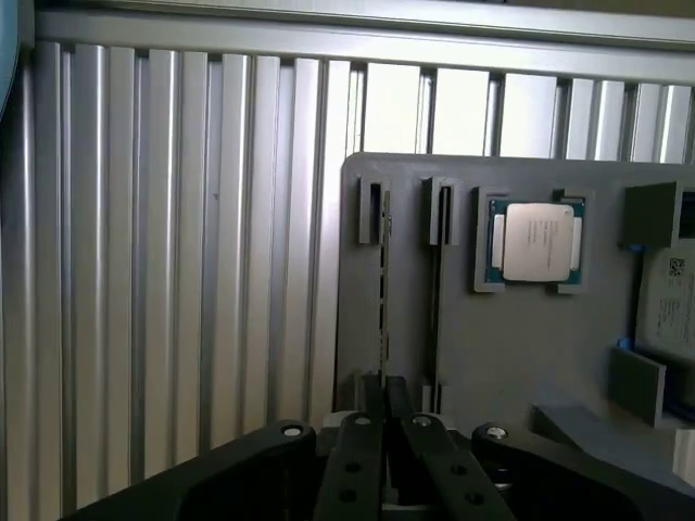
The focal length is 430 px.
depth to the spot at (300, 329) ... 24.9 centimetres
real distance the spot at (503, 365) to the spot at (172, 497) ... 21.2 centimetres
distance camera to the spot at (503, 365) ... 24.8 centimetres
